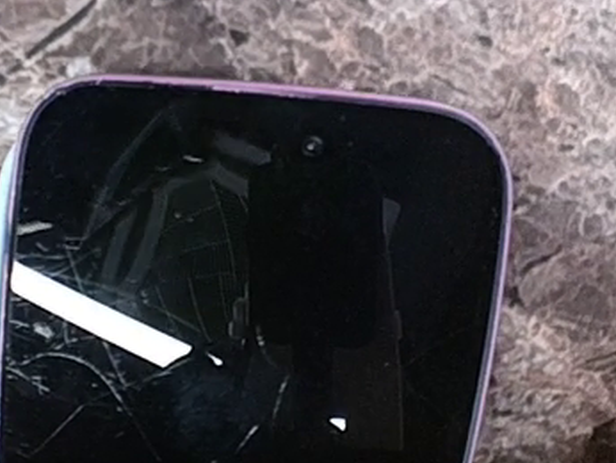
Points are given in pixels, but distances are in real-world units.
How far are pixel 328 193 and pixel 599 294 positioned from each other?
60 mm

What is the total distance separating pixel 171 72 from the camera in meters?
0.103

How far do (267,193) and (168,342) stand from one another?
2.5 cm

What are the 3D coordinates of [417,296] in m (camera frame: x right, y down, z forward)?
(0.016, 0.009, 0.087)

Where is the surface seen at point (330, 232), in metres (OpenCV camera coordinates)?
(0.003, 0.000, 0.085)

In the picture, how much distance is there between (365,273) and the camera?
86 millimetres

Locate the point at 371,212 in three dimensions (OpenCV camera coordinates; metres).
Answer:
(0.009, -0.003, 0.086)

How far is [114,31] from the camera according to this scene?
4.04 inches

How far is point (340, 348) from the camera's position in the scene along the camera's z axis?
0.282ft

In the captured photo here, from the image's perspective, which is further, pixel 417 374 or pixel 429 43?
pixel 429 43

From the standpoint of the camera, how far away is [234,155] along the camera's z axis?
0.274 ft

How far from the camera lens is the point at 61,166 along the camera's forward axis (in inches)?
3.19

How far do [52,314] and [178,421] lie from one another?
0.95 inches

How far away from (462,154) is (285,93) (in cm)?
2.7

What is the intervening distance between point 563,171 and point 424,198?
3.9cm

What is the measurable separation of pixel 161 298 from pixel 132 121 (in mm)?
25

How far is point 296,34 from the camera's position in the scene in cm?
10.5

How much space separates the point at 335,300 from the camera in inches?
3.37

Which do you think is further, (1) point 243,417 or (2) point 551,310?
(2) point 551,310

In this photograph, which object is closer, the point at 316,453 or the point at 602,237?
the point at 316,453

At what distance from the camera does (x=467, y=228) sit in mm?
87
